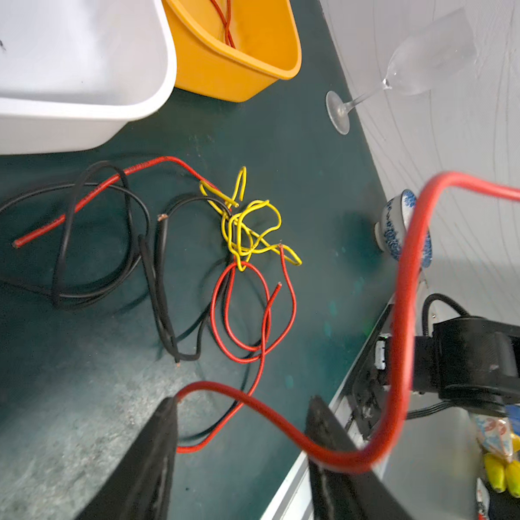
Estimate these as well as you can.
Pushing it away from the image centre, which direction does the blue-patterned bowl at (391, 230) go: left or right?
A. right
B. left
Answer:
A
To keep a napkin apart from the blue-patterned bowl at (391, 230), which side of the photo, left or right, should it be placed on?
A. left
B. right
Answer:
A
